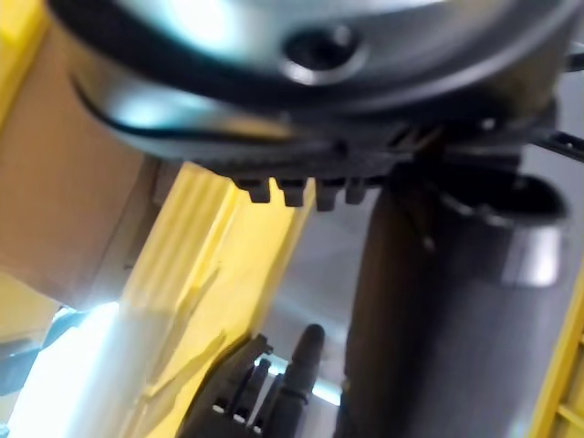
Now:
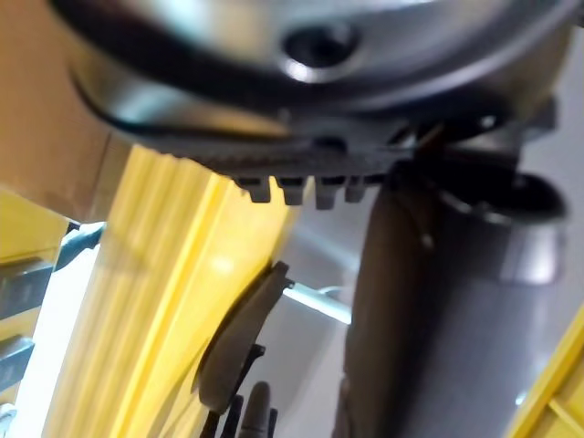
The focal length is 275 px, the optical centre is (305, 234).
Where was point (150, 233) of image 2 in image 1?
[140, 337]
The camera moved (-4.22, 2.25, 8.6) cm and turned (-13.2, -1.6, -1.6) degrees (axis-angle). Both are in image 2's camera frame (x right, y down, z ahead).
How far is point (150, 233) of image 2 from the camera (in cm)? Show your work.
Match in image 1: (140, 337)
Lens distortion: small
Without the rotation = (140, 337) rotated by (13.2, 1.6, 1.6) degrees = (157, 264)
Disparity in y = 264 − 233 = 31 px
Pixels from centre = 264 − 234 = 30 px
Depth = (focal length × move down − pixels from centre × move ahead) / disparity = (275 × 2.25 − 30 × 8.6) / 31 = (618.75 − 258) / 31 = 360.75 / 31 = 11.6 cm
